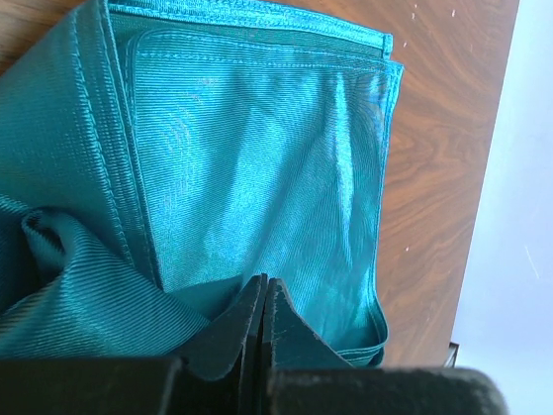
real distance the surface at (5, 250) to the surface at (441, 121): 343 millimetres
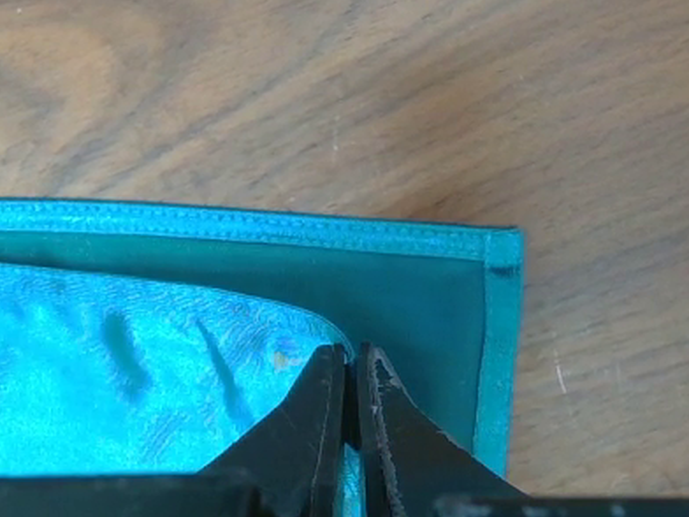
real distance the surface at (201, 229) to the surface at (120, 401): 53 millimetres
